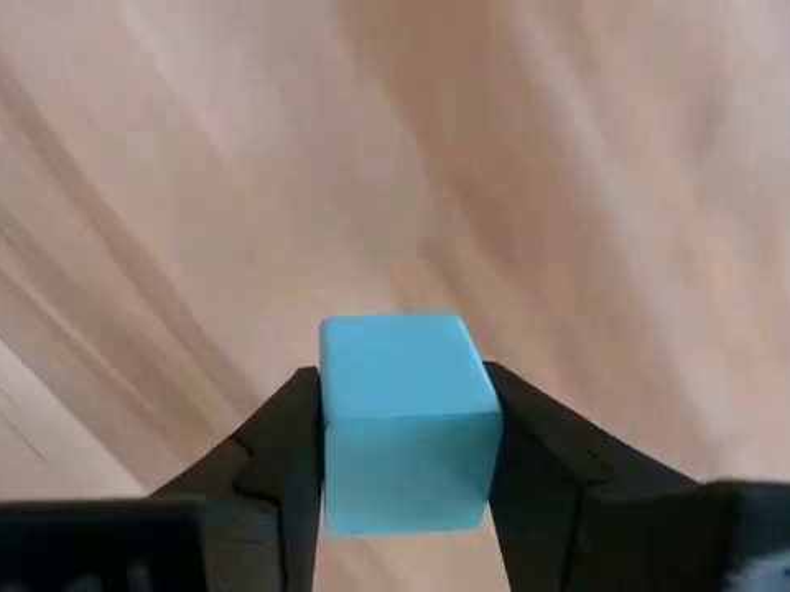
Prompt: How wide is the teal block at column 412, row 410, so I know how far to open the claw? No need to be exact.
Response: The real-world width of the teal block at column 412, row 410 is close to 3 cm.

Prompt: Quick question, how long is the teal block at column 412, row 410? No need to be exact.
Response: At full length, the teal block at column 412, row 410 measures close to 4 cm.

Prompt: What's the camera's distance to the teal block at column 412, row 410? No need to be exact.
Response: The teal block at column 412, row 410 sits 8 cm from the camera.

